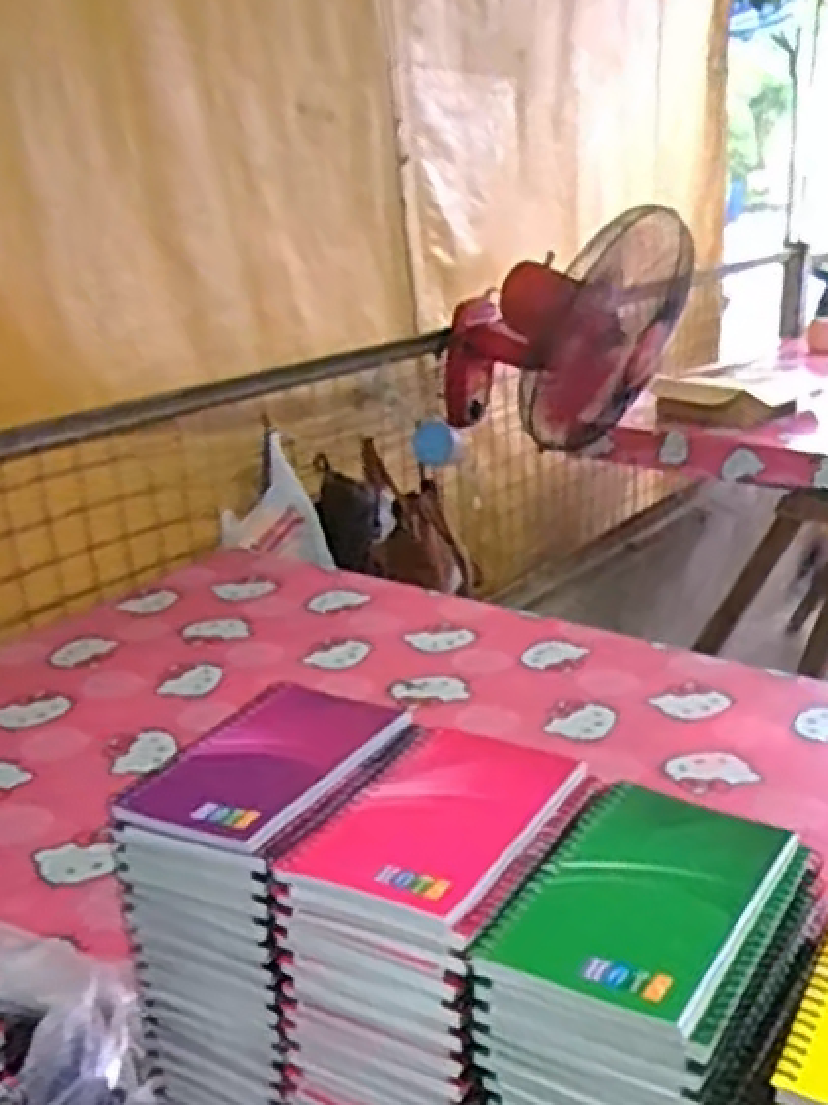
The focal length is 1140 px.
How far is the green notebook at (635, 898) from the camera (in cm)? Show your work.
Edge pixels: (690, 803), (569, 1017)
Actual size ≈ 9.6 cm
Apparent size = sqrt((690 - 569)^2 + (1017 - 803)^2) = 246 px
Depth = focal length * actual size / apparent size = 1140 * 9.6 / 246 = 44.5 cm
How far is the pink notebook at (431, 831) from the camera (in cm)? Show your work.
Edge pixels: (276, 878), (585, 767)
Actual size ≈ 14.3 cm
Apparent size = sqrt((585 - 276)^2 + (878 - 767)^2) = 328 px
Depth = focal length * actual size / apparent size = 1140 * 14.3 / 328 = 49.7 cm
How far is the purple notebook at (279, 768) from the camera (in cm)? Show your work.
Edge pixels: (112, 817), (409, 716)
Actual size ≈ 15.0 cm
Apparent size = sqrt((409 - 112)^2 + (817 - 716)^2) = 314 px
Depth = focal length * actual size / apparent size = 1140 * 15.0 / 314 = 54.5 cm
